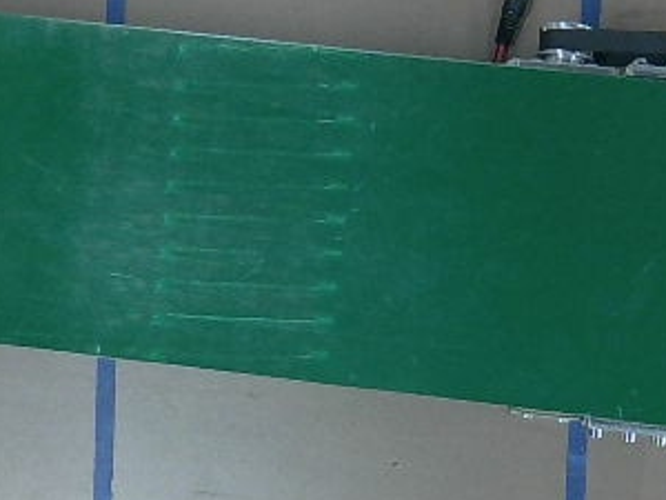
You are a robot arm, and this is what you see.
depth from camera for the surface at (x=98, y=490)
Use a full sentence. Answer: The surface at (x=98, y=490) sits 550mm from the camera.
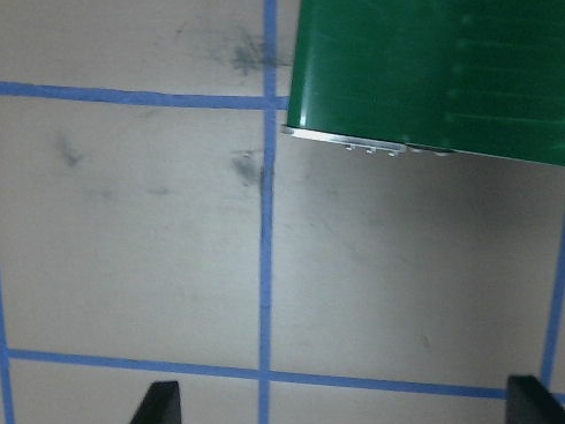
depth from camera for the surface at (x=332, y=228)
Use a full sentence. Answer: The surface at (x=332, y=228) sits 441mm from the camera.
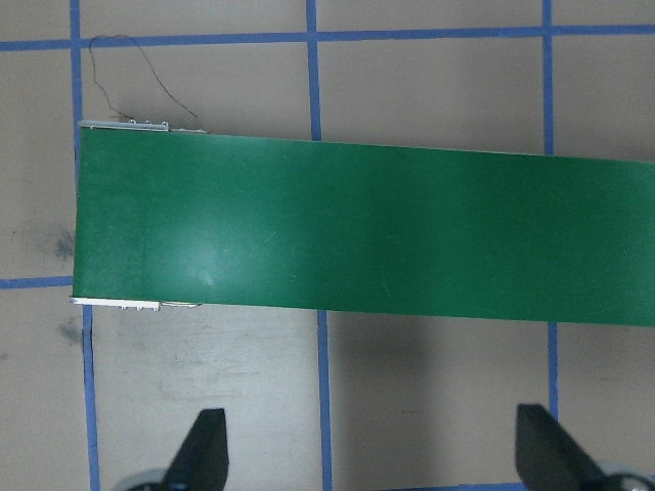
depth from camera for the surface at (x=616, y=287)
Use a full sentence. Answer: The surface at (x=616, y=287) sits 428mm from the camera.
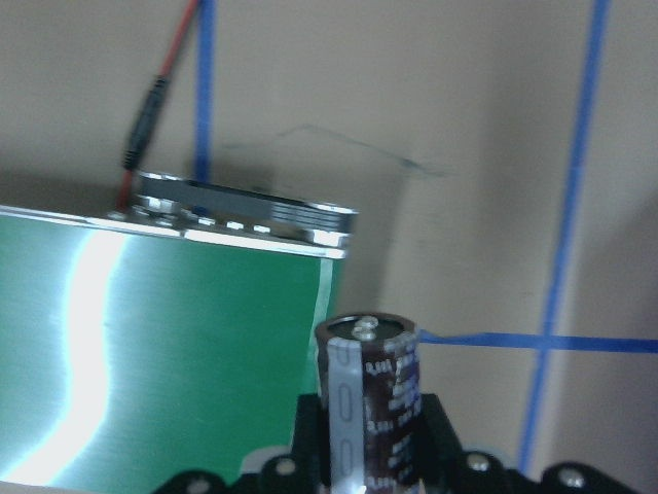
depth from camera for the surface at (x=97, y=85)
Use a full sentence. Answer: The surface at (x=97, y=85) sits 288mm from the camera.
